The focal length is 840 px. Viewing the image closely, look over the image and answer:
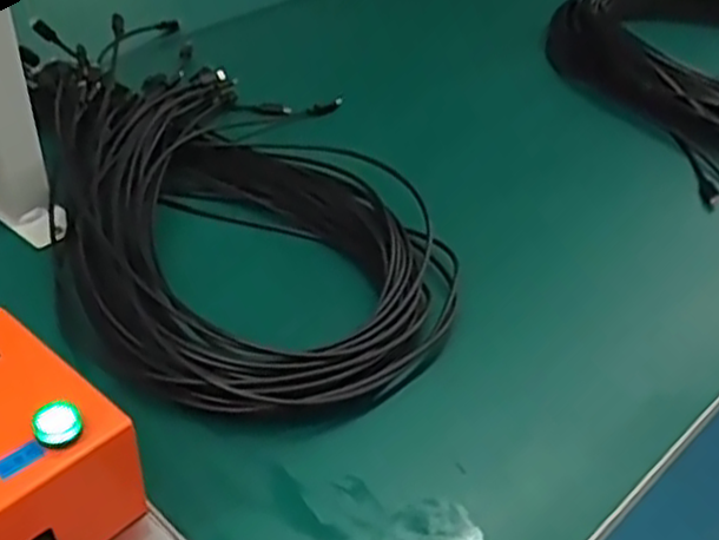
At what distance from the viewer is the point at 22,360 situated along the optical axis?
0.377 m

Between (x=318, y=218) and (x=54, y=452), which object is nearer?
(x=54, y=452)

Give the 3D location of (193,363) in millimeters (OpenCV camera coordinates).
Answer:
(-94, 53, 472)

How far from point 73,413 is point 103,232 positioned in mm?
217

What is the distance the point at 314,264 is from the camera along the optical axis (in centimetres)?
61.7

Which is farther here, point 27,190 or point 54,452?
point 27,190

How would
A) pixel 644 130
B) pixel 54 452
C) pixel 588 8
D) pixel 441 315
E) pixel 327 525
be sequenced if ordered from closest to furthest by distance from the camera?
pixel 54 452 < pixel 327 525 < pixel 441 315 < pixel 644 130 < pixel 588 8

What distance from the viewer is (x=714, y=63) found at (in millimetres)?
1008

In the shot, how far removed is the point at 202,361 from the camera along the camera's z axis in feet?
1.553

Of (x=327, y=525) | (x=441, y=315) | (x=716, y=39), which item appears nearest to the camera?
(x=327, y=525)

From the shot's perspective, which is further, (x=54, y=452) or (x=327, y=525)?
(x=327, y=525)

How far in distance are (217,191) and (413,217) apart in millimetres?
156

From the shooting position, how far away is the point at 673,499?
4.014 feet

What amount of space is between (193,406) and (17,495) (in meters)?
0.148

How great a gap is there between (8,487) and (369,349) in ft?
0.726

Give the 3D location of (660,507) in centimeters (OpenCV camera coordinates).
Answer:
(44.5, 35.2, 124.6)

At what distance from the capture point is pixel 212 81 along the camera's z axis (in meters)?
0.732

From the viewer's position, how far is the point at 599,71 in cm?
81.4

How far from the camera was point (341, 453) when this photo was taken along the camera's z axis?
46.0 centimetres

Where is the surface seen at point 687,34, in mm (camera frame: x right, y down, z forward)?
(392, -281, 1022)

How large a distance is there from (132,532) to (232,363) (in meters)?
0.117

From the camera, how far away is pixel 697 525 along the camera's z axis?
1226mm

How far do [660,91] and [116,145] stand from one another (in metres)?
0.488
